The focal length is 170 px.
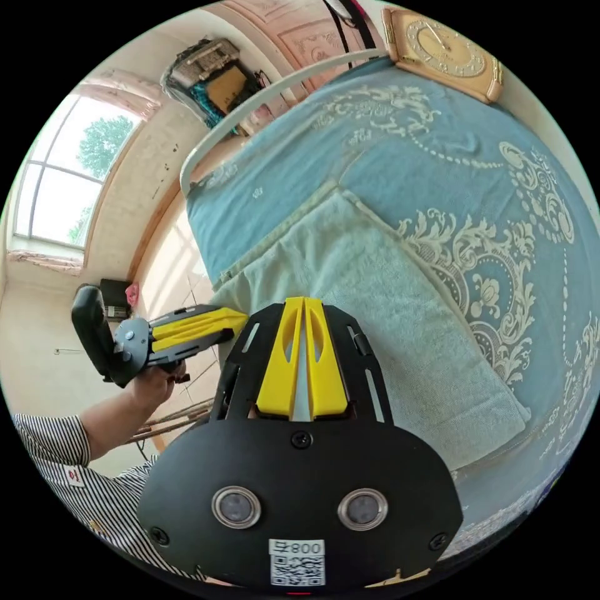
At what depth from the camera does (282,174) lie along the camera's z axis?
0.810ft

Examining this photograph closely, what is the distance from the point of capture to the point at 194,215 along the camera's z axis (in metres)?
0.336

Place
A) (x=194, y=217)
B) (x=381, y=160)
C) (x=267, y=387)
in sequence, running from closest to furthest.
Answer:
(x=267, y=387)
(x=381, y=160)
(x=194, y=217)

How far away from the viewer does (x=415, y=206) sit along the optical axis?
0.165 m

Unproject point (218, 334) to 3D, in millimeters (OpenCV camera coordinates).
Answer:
(-92, 30, 179)

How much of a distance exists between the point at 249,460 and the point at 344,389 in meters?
0.045

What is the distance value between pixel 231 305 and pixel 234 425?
187 mm

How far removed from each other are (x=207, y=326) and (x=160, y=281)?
201.5 cm

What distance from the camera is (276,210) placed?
0.241 metres

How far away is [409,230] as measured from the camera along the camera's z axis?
16.8 centimetres

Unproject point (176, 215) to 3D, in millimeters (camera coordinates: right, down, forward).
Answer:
(-1461, -1068, 1570)

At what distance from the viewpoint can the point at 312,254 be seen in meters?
0.186

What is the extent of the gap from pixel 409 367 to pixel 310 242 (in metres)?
0.161

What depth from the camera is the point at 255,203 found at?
0.261 metres

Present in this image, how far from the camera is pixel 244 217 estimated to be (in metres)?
0.265

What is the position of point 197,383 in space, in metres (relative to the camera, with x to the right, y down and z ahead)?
(-0.752, 0.549, 1.059)

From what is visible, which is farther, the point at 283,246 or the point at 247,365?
the point at 283,246

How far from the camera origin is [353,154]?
7.91 inches

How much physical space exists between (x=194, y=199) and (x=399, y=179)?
0.442 m

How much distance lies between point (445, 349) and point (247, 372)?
16.1 cm

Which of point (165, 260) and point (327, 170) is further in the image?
point (165, 260)

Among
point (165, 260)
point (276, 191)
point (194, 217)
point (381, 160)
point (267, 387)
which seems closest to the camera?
point (267, 387)

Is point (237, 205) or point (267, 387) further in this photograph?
point (237, 205)
